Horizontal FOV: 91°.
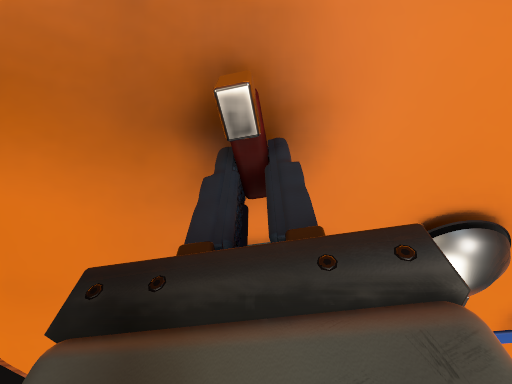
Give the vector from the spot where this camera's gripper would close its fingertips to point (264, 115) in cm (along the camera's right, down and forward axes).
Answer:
(0.5, -3.0, 0.4)

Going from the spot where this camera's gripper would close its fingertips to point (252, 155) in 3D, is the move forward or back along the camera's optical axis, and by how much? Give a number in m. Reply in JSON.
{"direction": "back", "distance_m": 0.024}

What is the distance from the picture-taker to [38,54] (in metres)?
0.136

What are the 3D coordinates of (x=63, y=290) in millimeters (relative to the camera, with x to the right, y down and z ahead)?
(-205, 105, 269)

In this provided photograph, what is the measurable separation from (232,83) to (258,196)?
0.214 feet

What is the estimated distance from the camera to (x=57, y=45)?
133 mm

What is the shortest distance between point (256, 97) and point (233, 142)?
0.079 feet

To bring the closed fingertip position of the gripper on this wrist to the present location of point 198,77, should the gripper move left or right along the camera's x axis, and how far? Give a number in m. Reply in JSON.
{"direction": "left", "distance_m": 0.032}

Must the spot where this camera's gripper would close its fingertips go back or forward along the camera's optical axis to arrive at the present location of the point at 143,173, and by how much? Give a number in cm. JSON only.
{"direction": "forward", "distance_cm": 2.9}

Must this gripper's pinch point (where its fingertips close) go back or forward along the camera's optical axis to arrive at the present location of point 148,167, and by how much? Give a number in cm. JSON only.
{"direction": "forward", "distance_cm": 2.6}

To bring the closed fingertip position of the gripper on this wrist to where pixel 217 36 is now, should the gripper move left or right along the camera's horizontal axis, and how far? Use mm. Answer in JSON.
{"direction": "left", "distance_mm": 20}

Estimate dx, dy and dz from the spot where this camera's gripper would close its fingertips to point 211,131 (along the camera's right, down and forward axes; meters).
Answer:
(-0.029, -0.021, 0.010)

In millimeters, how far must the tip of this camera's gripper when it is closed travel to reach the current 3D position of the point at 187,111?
53

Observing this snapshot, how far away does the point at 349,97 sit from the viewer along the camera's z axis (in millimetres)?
150

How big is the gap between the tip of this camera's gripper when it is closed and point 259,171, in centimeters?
1.9

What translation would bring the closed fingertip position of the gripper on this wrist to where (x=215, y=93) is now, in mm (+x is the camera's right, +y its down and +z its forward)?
(-16, -22, -52)

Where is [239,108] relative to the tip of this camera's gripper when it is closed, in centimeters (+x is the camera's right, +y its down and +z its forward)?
(-0.7, -1.7, -4.9)

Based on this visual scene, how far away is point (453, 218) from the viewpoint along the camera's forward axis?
0.209 metres

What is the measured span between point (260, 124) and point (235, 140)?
17mm

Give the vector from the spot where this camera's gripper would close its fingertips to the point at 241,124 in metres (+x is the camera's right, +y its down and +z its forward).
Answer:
(-0.006, -0.011, -0.045)
